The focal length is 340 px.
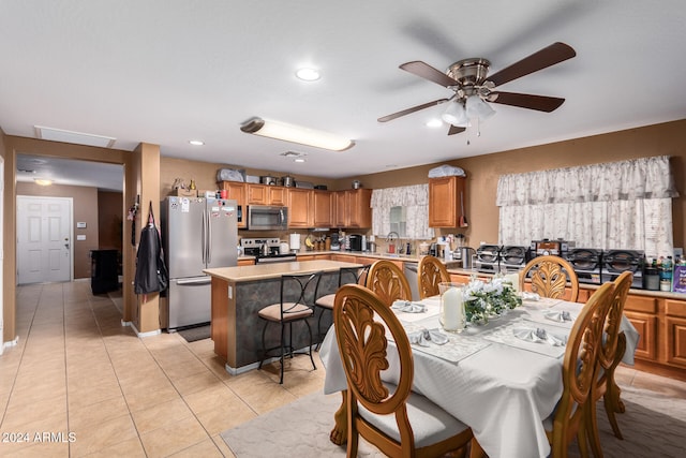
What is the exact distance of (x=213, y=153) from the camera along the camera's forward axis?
475 cm

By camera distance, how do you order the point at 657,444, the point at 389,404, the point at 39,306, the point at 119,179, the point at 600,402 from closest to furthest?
the point at 389,404 → the point at 657,444 → the point at 600,402 → the point at 39,306 → the point at 119,179

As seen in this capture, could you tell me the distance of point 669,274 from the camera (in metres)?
3.10

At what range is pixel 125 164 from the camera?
452 cm

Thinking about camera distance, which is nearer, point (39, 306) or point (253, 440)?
point (253, 440)

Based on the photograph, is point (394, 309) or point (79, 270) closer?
point (394, 309)

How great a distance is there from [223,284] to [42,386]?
1.62m

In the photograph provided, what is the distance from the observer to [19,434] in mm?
2180

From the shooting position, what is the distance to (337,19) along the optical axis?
1.69 meters

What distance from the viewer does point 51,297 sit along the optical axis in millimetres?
6277

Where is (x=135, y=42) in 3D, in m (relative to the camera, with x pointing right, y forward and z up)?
(-1.16, 1.89, 1.04)

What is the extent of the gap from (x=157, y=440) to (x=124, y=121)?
279 centimetres

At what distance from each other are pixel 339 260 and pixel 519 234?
9.83 feet

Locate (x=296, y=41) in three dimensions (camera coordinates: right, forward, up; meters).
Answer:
(-0.26, 1.88, 1.04)

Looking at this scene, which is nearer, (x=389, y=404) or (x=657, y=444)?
(x=389, y=404)

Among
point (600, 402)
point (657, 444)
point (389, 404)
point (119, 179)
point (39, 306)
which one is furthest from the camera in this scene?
point (119, 179)

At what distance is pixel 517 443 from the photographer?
1.17m

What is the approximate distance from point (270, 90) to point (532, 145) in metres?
3.38

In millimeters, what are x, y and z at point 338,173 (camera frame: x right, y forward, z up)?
(-92, 6430, 1061)

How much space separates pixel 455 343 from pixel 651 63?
2.17 m

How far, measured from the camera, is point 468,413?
4.38ft

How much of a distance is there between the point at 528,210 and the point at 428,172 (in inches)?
66.8

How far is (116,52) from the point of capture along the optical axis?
1.99 metres
